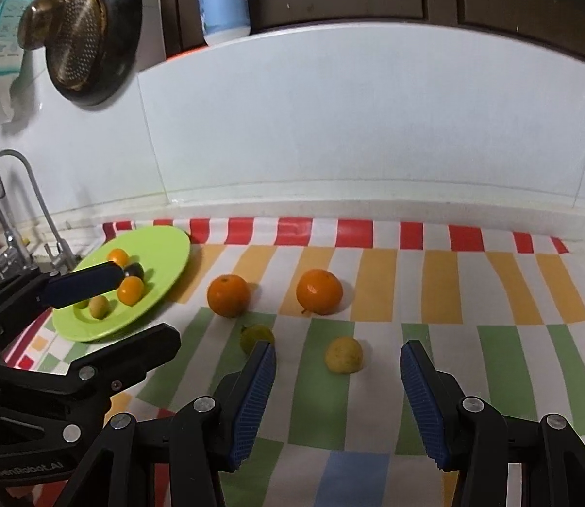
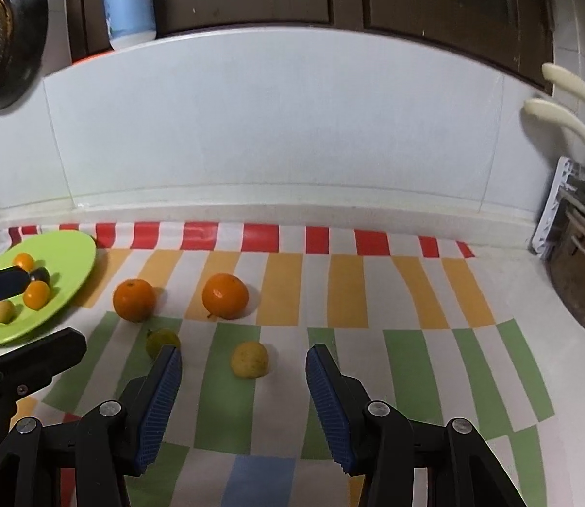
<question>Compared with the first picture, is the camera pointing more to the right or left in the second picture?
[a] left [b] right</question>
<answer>b</answer>
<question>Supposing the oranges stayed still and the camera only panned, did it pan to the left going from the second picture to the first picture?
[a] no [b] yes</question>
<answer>b</answer>
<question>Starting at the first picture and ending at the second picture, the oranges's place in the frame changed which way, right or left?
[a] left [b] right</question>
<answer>a</answer>
